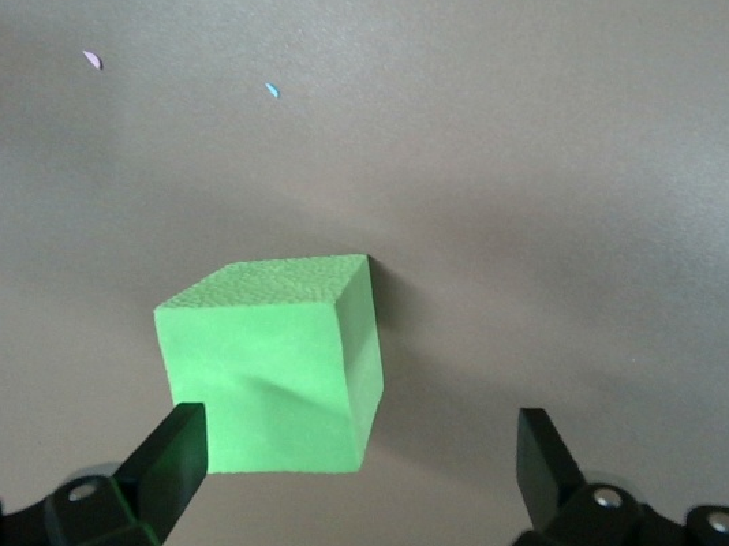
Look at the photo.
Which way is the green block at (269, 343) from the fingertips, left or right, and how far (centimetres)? left 2.9
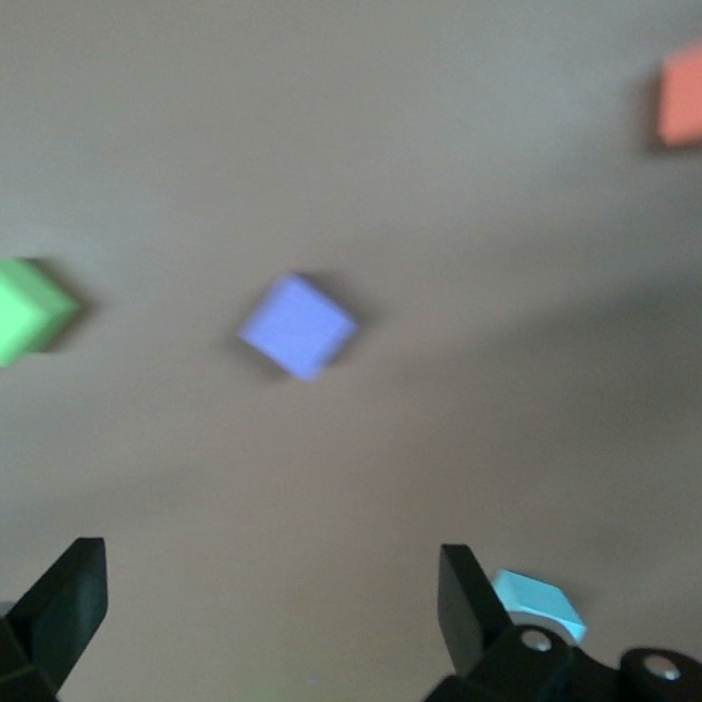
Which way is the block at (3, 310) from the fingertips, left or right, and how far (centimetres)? left 22.0
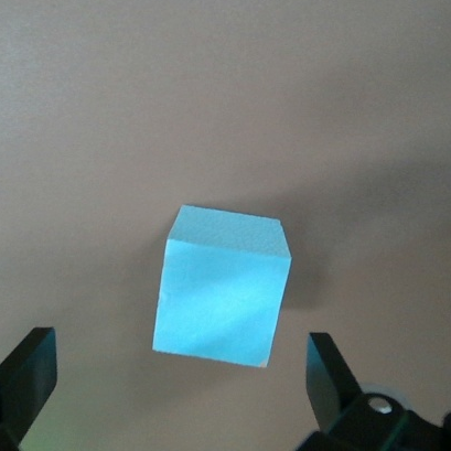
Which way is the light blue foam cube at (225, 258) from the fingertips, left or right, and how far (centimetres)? right 1.8
